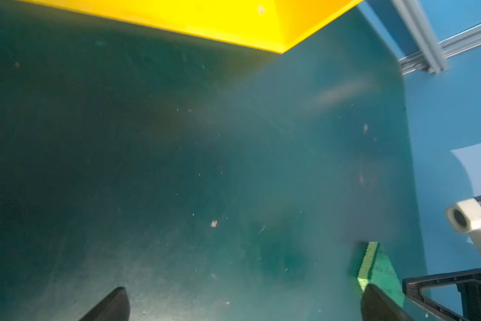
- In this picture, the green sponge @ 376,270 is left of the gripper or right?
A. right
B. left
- A.
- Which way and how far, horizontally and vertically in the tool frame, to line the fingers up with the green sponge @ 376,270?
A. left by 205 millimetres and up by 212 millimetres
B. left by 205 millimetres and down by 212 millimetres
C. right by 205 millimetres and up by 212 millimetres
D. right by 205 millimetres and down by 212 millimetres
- D.
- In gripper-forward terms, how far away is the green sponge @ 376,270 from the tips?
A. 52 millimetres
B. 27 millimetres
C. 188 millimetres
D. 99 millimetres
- C.
